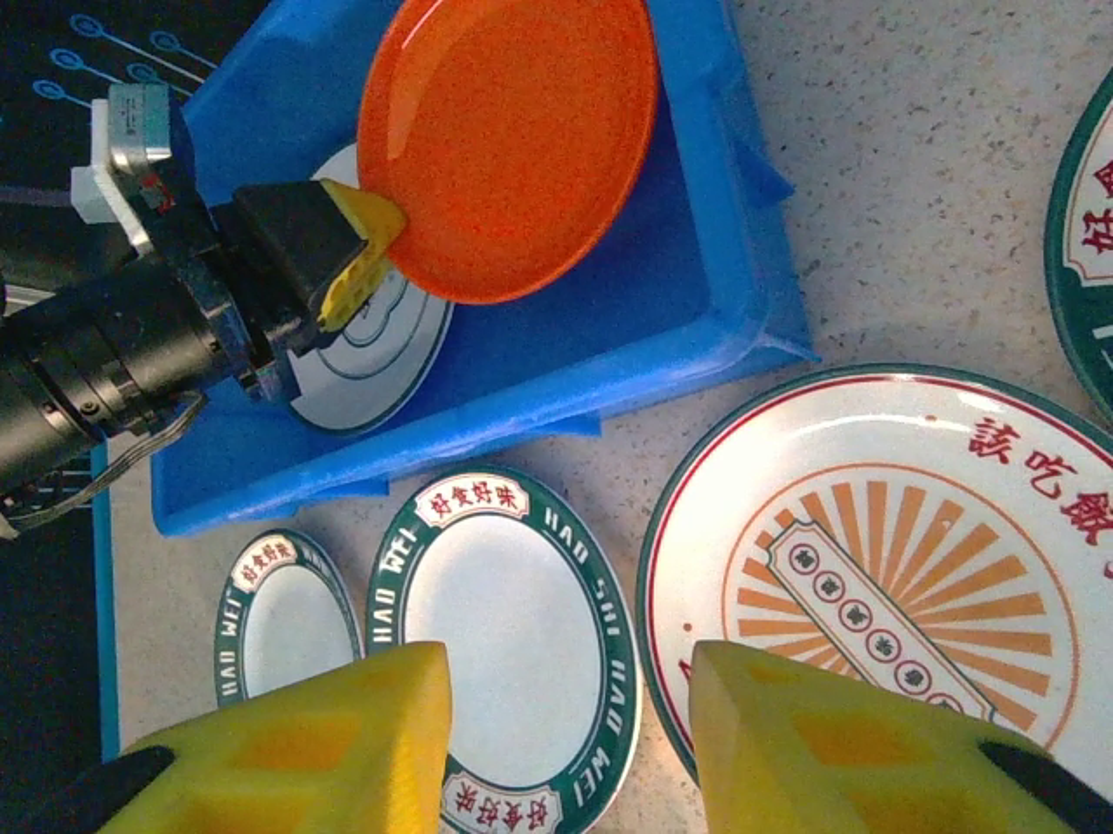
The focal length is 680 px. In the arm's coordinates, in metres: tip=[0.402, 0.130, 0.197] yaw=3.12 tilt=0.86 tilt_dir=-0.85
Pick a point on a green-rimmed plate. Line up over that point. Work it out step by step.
Green-rimmed plate: at (1080, 218)
Where the gripper would land: (888, 577)
Offset right in the picture ~ 0.063 m
Offset up in the picture ~ 0.106 m
Picture right, in the arm's axes = (cos(yaw), sin(yaw)) = (cos(3.12), sin(3.12)) = (-1.000, 0.022)
Picture up, in the arm's axes = (-sin(yaw), cos(yaw)) = (-0.022, -1.000)
Move = offset right * picture right + offset up * picture up = 0.063 * (-1.000, 0.022) + 0.106 * (-0.022, -1.000) = (-0.065, -0.105) m
Goal = tip + move = (0.402, 0.130) + (-0.065, -0.105) = (0.337, 0.025) m
Distance to move = sqrt((-0.065)**2 + (-0.105)**2) = 0.123 m
Lined up to begin with (within 0.02 m)? 0.123 >= 0.02, so no
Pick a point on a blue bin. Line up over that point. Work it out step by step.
Blue bin: at (682, 304)
Where the gripper would land: (888, 577)
Offset right in the picture ~ -0.072 m
Offset up in the picture ~ 0.108 m
Picture right, in the arm's axes = (cos(yaw), sin(yaw)) = (cos(3.12), sin(3.12)) = (-1.000, 0.022)
Picture up, in the arm's axes = (-sin(yaw), cos(yaw)) = (-0.022, -1.000)
Move = offset right * picture right + offset up * picture up = -0.072 * (-1.000, 0.022) + 0.108 * (-0.022, -1.000) = (0.070, -0.110) m
Goal = tip + move = (0.402, 0.130) + (0.070, -0.110) = (0.472, 0.020) m
Distance to move = sqrt(0.070**2 + (-0.110)**2) = 0.130 m
Lined up to begin with (within 0.02 m)? 0.130 >= 0.02, so no
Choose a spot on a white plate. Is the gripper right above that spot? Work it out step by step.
White plate: at (898, 529)
Where the gripper would land: (888, 577)
Offset right in the picture ~ 0.005 m
Offset up in the picture ~ 0.016 m
Picture right, in the arm's axes = (cos(yaw), sin(yaw)) = (cos(3.12), sin(3.12)) = (-1.000, 0.022)
Picture up, in the arm's axes = (-sin(yaw), cos(yaw)) = (-0.022, -1.000)
Move = offset right * picture right + offset up * picture up = 0.005 * (-1.000, 0.022) + 0.016 * (-0.022, -1.000) = (-0.005, -0.016) m
Goal = tip + move = (0.402, 0.130) + (-0.005, -0.016) = (0.397, 0.114) m
Distance to move = sqrt((-0.005)**2 + (-0.016)**2) = 0.017 m
Lined up (within 0.02 m)? 0.017 < 0.02, so yes
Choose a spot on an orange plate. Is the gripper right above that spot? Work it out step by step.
Orange plate: at (508, 112)
Where the gripper would land: (888, 577)
Offset right in the picture ~ -0.127 m
Offset up in the picture ~ 0.195 m
Picture right, in the arm's axes = (cos(yaw), sin(yaw)) = (cos(3.12), sin(3.12)) = (-1.000, 0.022)
Picture up, in the arm's axes = (-sin(yaw), cos(yaw)) = (-0.022, -1.000)
Move = offset right * picture right + offset up * picture up = -0.127 * (-1.000, 0.022) + 0.195 * (-0.022, -1.000) = (0.123, -0.198) m
Goal = tip + move = (0.402, 0.130) + (0.123, -0.198) = (0.525, -0.068) m
Distance to move = sqrt(0.123**2 + (-0.198)**2) = 0.233 m
Lined up (within 0.02 m)? 0.233 >= 0.02, so no
